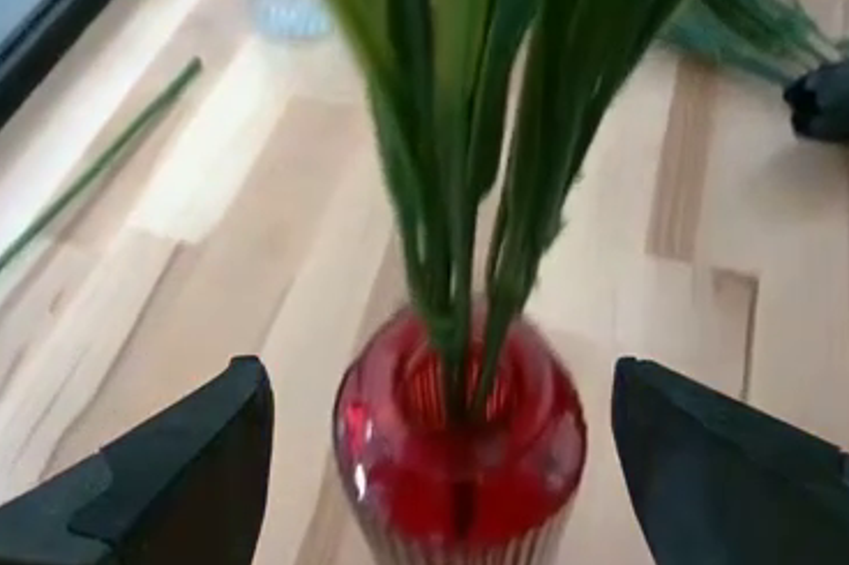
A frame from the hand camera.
1. Gripper's trailing side when heading for the dark bud, camera view: left or right?
left
2. What sign is the dark bud's horizontal offset from centre if rightward counts as positive, negative or positive?
positive
3. Suppose scene points in front of the lens get negative z values. Which object's z is the maximum of the two, the dark bud or the red vase?
the red vase
